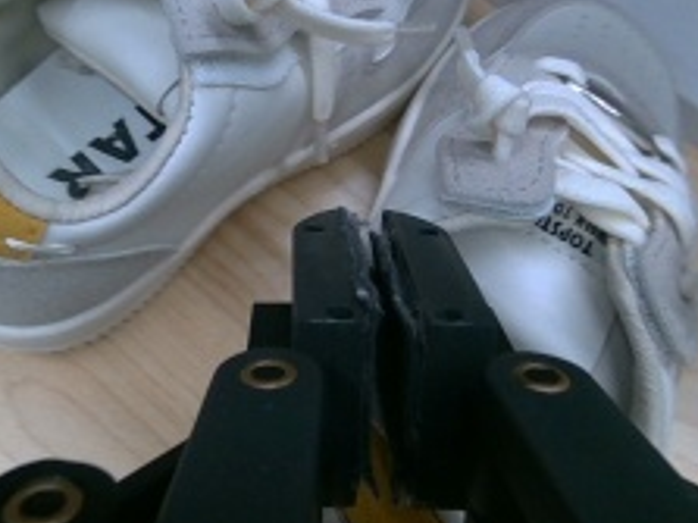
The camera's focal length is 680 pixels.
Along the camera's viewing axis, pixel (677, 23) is 8.2 in out.
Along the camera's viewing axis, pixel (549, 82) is 5.0 in out.
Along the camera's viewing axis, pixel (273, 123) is 5.3 in out.
